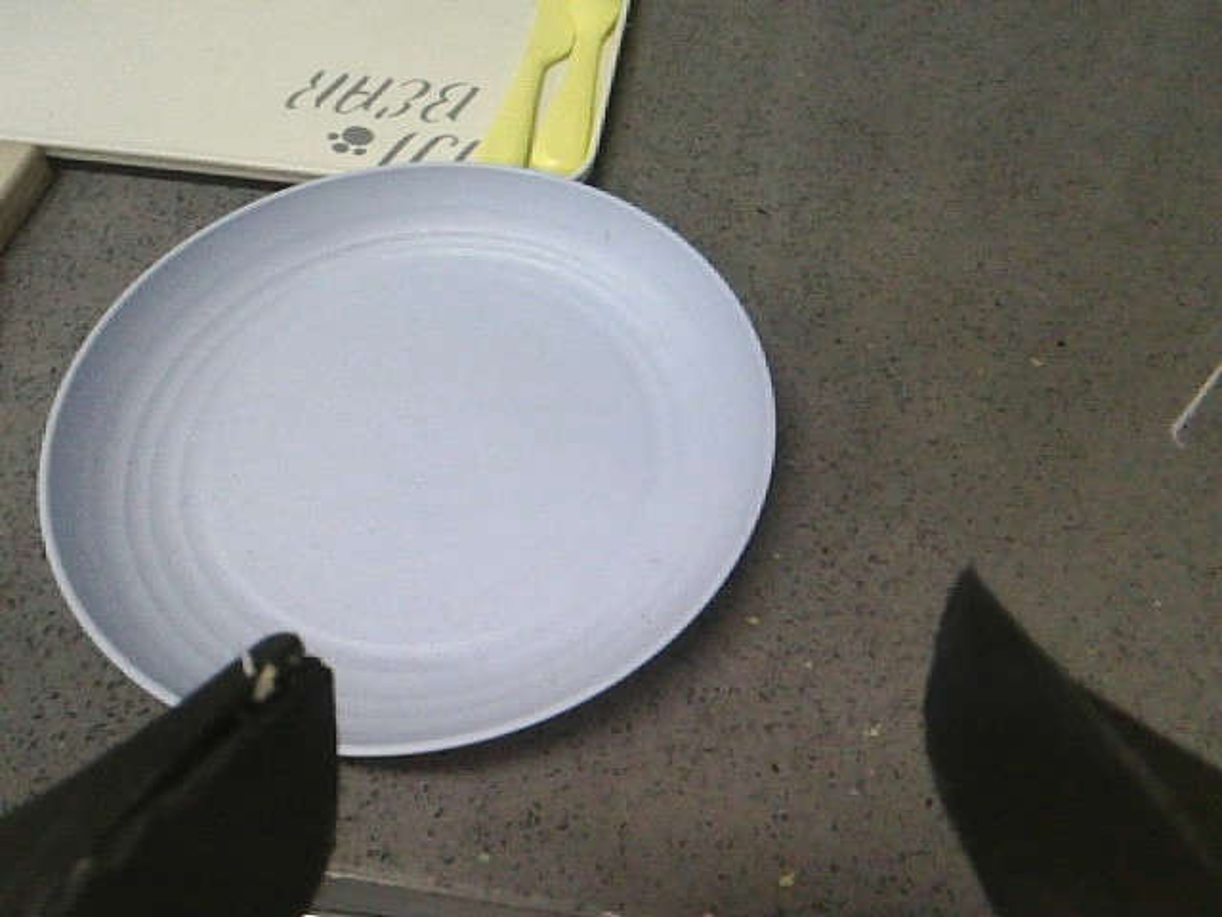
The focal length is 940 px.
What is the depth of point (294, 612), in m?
0.288
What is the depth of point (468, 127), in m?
0.420
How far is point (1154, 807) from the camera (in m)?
0.072
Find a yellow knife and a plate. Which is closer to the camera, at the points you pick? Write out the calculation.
Yellow knife: at (506, 142), depth ~ 40.7 cm
Plate: at (434, 421), depth ~ 33.0 cm
Compare the depths: 33.0 < 40.7
Closer to the camera: plate
